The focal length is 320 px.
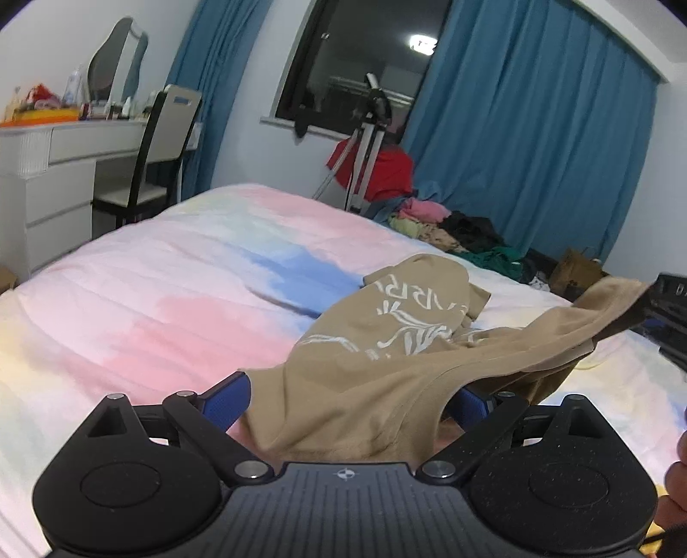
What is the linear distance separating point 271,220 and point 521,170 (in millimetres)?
1630

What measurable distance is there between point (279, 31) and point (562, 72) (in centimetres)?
172.6

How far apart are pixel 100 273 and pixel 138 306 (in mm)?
87

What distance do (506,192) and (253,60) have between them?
5.671 feet

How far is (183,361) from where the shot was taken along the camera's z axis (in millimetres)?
250

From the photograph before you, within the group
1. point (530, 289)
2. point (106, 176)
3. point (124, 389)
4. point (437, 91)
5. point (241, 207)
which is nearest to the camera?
point (124, 389)

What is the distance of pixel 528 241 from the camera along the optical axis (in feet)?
5.515

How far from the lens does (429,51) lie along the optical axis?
1447 mm

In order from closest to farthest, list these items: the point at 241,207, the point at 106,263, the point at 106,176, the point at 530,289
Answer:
the point at 106,263 < the point at 241,207 < the point at 530,289 < the point at 106,176

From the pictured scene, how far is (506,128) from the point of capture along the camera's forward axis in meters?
1.465

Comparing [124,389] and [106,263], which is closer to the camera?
[124,389]

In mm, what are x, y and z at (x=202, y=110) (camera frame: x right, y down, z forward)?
(-865, -1132, 1553)

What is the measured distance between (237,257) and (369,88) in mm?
1050

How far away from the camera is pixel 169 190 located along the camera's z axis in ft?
4.664

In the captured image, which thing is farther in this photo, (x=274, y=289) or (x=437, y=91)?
(x=437, y=91)

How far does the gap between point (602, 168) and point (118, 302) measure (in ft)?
7.744

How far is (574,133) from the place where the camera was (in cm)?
134.9

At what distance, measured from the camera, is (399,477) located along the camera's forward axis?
0.057 m

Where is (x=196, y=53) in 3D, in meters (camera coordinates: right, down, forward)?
(-0.907, -1.497, 1.358)

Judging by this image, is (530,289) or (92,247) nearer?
(92,247)

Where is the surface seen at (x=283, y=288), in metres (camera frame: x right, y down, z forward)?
(-0.082, -0.012, 0.419)

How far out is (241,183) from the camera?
5.986 ft

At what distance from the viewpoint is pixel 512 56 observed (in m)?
1.225
